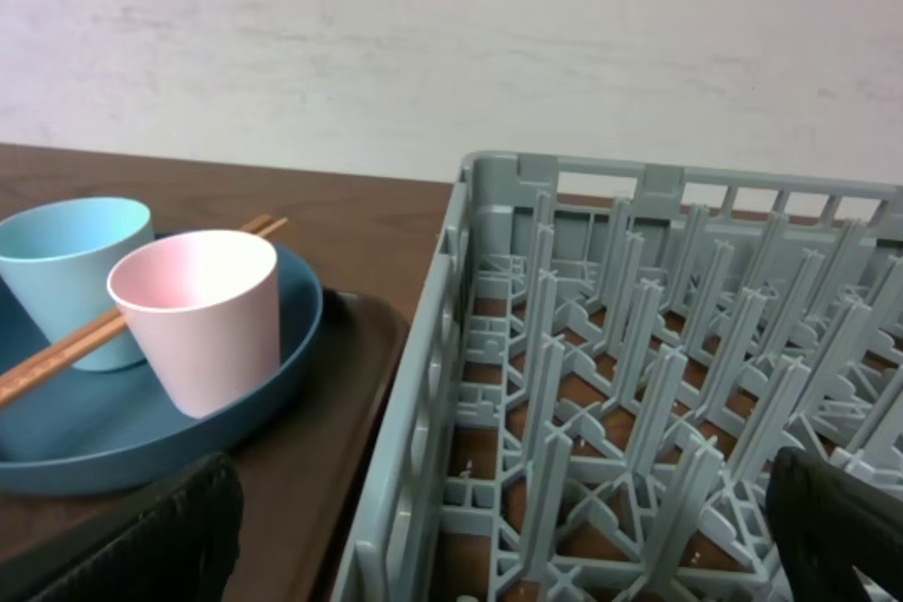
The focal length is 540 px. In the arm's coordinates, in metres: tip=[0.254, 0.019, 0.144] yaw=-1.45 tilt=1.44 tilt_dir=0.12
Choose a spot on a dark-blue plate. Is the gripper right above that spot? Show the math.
Dark-blue plate: pixel (92, 433)
Where the gripper would land: below the picture
Offset right in the picture ≈ -0.205 m
Offset up in the picture ≈ 0.138 m
Picture right, in the arm's axes = (cos(yaw), sin(yaw)) = (cos(-1.45), sin(-1.45)) = (0.121, -0.993)
Picture up, in the arm's axes = (-sin(yaw), cos(yaw)) = (0.993, 0.121)
Move = offset right × picture right + offset up × picture up = -0.205 × (0.121, -0.993) + 0.138 × (0.993, 0.121) = (0.112, 0.220) m
New position = tip + move = (0.254, 0.019) + (0.112, 0.220) = (0.366, 0.239) m
Distance to move = √(0.112² + 0.220²) = 0.247 m
Lined up (within 0.02 m)? 0.247 ≥ 0.02, so no
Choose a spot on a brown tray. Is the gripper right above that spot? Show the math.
Brown tray: pixel (301, 460)
Where the gripper would land: below the picture
Offset right in the picture ≈ -0.093 m
Offset up in the picture ≈ 0.130 m
Picture right, in the arm's axes = (cos(yaw), sin(yaw)) = (cos(-1.45), sin(-1.45)) = (0.121, -0.993)
Picture up, in the arm's axes = (-sin(yaw), cos(yaw)) = (0.993, 0.121)
Move = offset right × picture right + offset up × picture up = -0.093 × (0.121, -0.993) + 0.130 × (0.993, 0.121) = (0.118, 0.108) m
New position = tip + move = (0.254, 0.019) + (0.118, 0.108) = (0.372, 0.127) m
Distance to move = √(0.118² + 0.108²) = 0.160 m
Lined up (within 0.02 m)? 0.160 ≥ 0.02, so no
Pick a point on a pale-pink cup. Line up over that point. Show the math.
Pale-pink cup: pixel (193, 285)
Where the gripper would land: below the picture
Offset right in the picture ≈ -0.163 m
Offset up in the picture ≈ 0.194 m
Picture right, in the arm's axes = (cos(yaw), sin(yaw)) = (cos(-1.45), sin(-1.45)) = (0.121, -0.993)
Picture up, in the arm's axes = (-sin(yaw), cos(yaw)) = (0.993, 0.121)
Move = offset right × picture right + offset up × picture up = -0.163 × (0.121, -0.993) + 0.194 × (0.993, 0.121) = (0.173, 0.185) m
New position = tip + move = (0.254, 0.019) + (0.173, 0.185) = (0.427, 0.204) m
Distance to move = √(0.173² + 0.185²) = 0.253 m
Lined up before the move (within 0.02 m)? 0.253 ≥ 0.02, so no
